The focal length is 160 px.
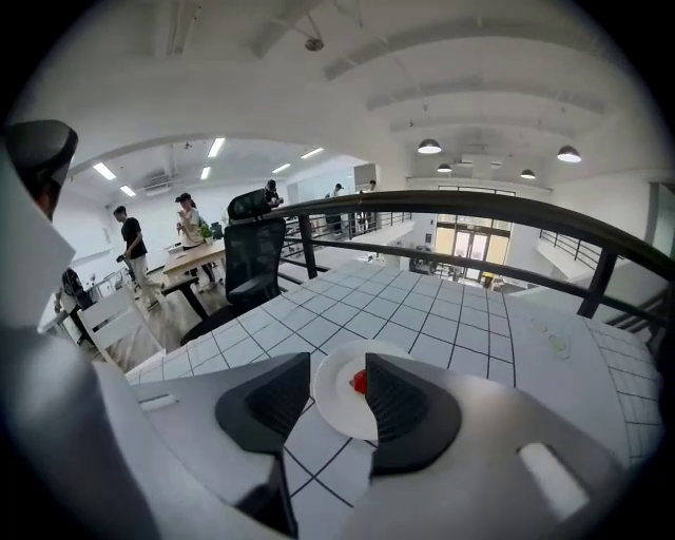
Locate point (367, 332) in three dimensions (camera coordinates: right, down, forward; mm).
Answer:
(57, 114, 291)

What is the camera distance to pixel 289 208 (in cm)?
93.5

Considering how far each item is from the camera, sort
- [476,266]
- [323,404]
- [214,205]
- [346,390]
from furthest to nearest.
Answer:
[214,205], [476,266], [346,390], [323,404]

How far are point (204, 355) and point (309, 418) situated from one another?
249mm

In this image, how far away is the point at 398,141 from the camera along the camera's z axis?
4.27 m

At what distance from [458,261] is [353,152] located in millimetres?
3887

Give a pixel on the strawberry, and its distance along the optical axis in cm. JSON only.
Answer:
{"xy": [360, 383], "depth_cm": 18.1}

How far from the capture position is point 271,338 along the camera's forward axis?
29.3cm

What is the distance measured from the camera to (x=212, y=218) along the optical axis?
5.12m

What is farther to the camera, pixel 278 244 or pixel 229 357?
pixel 278 244

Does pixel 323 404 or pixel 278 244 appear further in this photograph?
pixel 278 244

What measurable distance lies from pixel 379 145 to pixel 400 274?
5.00 meters

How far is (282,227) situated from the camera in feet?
3.05

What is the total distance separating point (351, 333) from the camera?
0.29m

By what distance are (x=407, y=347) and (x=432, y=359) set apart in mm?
47

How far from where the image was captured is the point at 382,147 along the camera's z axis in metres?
3.89

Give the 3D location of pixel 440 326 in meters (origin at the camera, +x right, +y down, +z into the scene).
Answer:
(0.204, 0.106, 0.276)

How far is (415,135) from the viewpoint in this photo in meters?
3.74

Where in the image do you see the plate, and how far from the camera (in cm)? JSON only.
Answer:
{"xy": [334, 406], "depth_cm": 16.4}
